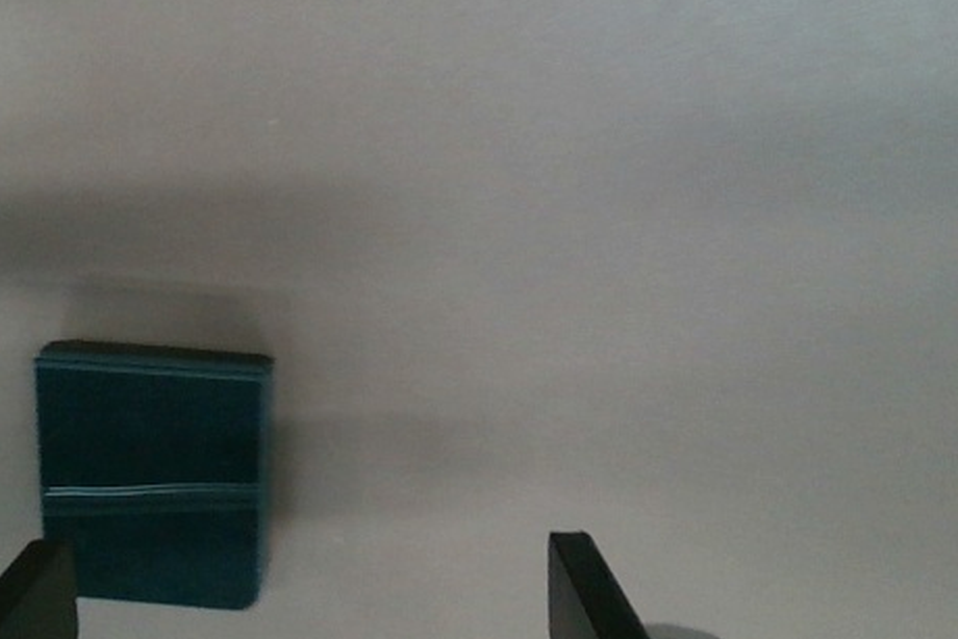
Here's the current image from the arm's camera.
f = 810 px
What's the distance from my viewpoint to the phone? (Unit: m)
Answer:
0.246 m
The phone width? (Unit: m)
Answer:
0.071 m
